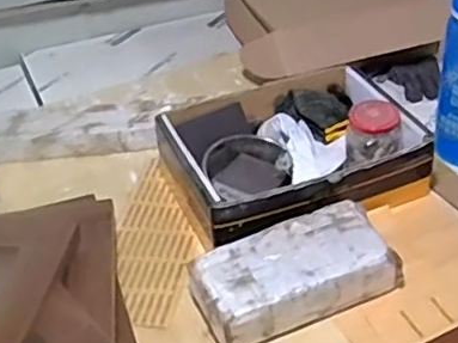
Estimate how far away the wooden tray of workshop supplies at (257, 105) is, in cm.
92.5
